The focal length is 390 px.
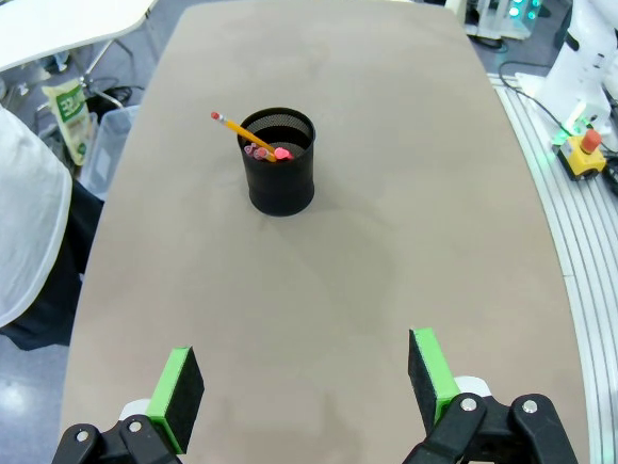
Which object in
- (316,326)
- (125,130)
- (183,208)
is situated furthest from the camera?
(125,130)

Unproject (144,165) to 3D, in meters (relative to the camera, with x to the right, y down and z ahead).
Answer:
(-0.232, -0.095, 0.508)

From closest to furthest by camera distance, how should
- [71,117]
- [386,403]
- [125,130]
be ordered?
[386,403] < [71,117] < [125,130]

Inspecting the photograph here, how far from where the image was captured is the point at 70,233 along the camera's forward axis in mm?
660

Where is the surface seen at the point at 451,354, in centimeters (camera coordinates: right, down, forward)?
(15.1, 12.9, 37.7)

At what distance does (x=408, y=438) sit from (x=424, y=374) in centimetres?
26.9

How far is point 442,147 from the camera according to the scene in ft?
1.700

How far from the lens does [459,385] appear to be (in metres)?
0.116

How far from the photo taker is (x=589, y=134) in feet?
1.947

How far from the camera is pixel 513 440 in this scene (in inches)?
3.53

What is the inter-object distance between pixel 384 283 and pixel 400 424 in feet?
0.502

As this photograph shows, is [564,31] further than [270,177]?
Yes

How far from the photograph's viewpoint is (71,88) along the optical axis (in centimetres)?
145.3

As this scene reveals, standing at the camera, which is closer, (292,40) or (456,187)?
(456,187)

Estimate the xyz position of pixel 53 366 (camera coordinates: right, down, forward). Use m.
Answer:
(-1.010, 0.527, 1.232)

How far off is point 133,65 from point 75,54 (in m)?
0.385

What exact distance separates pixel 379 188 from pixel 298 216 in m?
0.110

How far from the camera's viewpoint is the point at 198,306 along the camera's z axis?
407 millimetres

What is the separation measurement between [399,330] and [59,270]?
0.601 m

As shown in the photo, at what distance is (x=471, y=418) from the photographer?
0.093 m

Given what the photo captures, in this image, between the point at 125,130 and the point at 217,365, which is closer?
the point at 217,365

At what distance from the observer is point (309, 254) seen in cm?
43.8

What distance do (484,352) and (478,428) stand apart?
0.325 m
